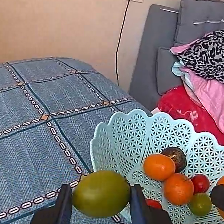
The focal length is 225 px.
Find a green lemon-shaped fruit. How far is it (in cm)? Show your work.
Position in the image: (100, 198)
Opposite edges: (72, 194), (130, 194)
Size in pixels = 130 - 72 = 58 px
Physical size ~ 3.1 cm
Depth = focal length * physical size / size in pixels = 225 * 3.1 / 58 = 12.0 cm
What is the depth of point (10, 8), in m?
0.945
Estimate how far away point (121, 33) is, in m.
1.413
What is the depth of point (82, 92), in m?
0.438
